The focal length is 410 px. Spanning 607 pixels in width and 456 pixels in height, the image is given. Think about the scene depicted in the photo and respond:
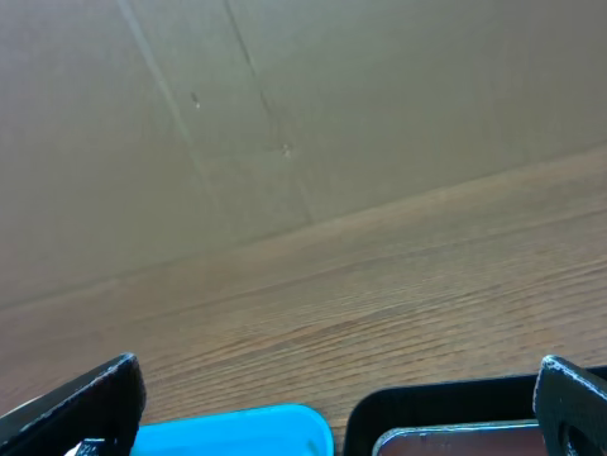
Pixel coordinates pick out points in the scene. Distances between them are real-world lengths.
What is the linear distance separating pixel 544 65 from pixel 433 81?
0.470 feet

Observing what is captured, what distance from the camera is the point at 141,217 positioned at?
2.388ft

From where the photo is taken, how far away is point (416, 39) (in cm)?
52.3

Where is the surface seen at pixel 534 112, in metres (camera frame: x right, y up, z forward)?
(0.316, 0.159, 0.533)

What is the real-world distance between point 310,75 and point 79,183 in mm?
436

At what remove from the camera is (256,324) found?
471 mm

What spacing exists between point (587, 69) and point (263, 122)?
1.457 feet

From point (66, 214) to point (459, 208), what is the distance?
2.175 ft

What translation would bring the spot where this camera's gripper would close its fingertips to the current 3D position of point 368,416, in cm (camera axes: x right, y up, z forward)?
(3.4, -8.7, 16.7)

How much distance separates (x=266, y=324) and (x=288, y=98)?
320 mm

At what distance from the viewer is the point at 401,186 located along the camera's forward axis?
615 millimetres

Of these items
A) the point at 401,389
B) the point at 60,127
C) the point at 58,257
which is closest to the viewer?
the point at 401,389

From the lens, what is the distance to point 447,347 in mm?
331

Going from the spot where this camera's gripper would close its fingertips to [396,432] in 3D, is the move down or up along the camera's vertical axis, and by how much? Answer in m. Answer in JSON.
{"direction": "down", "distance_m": 0.103}

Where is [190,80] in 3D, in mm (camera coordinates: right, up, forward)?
(-162, 214, 606)

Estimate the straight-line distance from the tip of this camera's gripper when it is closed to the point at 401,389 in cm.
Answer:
19.0

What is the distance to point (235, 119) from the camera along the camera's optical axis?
24.36 inches

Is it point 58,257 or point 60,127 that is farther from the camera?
point 58,257

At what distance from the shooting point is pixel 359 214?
0.628 m

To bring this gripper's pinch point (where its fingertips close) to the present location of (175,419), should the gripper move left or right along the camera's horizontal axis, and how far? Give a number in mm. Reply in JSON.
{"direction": "left", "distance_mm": 124}

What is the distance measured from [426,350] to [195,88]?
1.591 ft

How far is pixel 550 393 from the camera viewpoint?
3.33 inches

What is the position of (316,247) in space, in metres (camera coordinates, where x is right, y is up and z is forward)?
(0.020, -0.028, 0.586)

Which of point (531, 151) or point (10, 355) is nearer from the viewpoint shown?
point (531, 151)

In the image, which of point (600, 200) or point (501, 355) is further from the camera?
point (600, 200)

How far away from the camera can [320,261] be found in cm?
54.4

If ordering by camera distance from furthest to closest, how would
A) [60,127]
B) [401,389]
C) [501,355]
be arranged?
[60,127], [501,355], [401,389]
